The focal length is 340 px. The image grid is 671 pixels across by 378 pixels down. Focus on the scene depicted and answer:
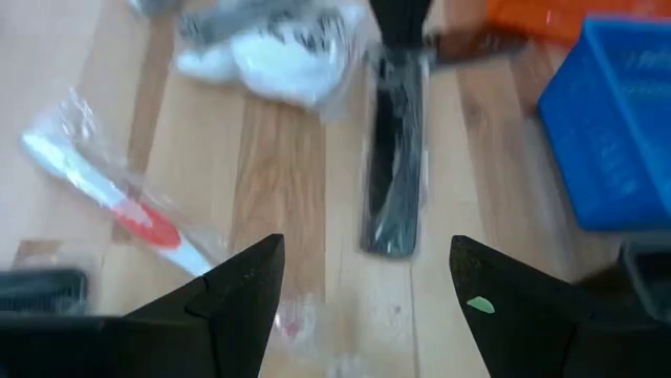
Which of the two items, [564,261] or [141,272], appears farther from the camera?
[564,261]

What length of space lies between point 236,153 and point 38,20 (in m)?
0.137

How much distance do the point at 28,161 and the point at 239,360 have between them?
16.1 cm

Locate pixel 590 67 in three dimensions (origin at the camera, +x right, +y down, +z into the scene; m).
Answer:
(0.132, -0.064, 0.176)

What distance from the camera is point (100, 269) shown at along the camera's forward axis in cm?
14.8

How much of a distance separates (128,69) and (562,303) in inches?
8.59

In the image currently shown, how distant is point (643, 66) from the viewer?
0.207m

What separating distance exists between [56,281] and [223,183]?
8.0 cm

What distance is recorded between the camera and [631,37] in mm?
188

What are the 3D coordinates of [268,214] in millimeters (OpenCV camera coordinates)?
(-33, 12, 170)

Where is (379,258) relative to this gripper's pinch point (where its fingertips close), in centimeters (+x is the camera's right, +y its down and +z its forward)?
(1.1, 1.5, 6.2)

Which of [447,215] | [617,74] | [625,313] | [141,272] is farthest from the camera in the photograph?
[617,74]

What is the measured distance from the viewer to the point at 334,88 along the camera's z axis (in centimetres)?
19.5

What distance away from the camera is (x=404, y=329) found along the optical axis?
16.0 centimetres

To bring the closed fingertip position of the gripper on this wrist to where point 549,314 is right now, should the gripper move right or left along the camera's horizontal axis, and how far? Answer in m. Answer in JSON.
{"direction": "right", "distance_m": 0.030}

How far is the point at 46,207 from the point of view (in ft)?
0.505

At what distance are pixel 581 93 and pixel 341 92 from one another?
0.429ft

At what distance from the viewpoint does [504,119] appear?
21.9 centimetres

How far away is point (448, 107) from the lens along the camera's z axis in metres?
0.215

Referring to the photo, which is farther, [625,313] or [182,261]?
[182,261]

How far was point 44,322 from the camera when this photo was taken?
35 mm

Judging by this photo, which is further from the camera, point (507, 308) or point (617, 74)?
point (617, 74)

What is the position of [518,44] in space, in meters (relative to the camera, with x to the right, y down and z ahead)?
(0.132, -0.105, 0.246)

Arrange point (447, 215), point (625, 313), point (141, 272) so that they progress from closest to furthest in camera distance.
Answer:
point (625, 313) < point (141, 272) < point (447, 215)

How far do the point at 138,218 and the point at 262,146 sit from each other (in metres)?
0.069

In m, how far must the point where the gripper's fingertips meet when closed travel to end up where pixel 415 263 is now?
0.073

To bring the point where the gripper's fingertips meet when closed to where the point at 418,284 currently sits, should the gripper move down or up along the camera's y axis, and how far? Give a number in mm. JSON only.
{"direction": "down", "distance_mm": 28}
